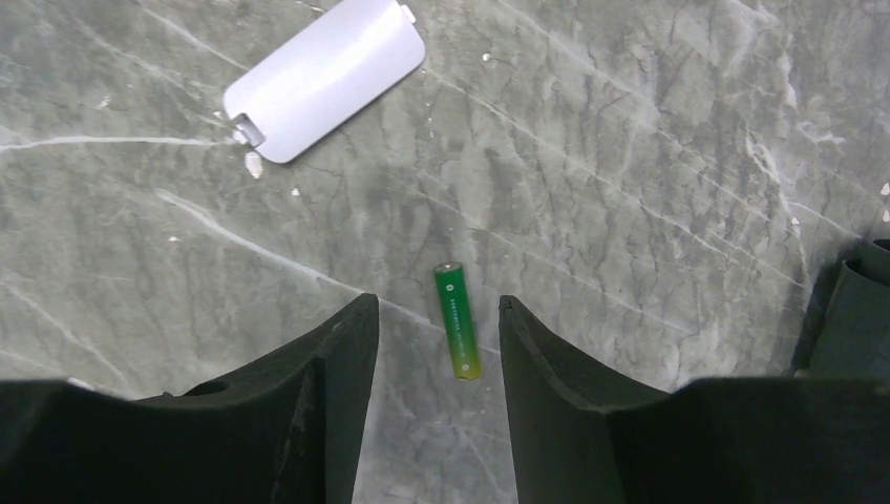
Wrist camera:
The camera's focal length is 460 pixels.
### From the wrist camera view, how far is the green battery at (449, 270) from the fingertips? A rough figure will do. Reply in plain English.
Distance from the fingertips to the green battery at (449, 270): 13mm.

